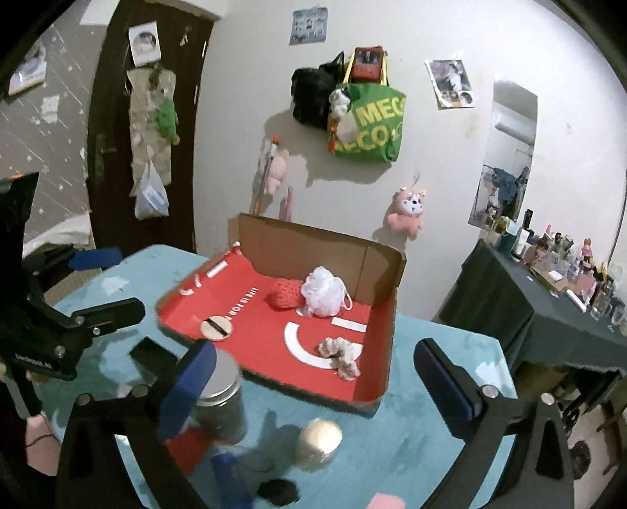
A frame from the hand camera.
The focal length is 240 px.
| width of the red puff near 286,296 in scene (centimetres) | 6 |
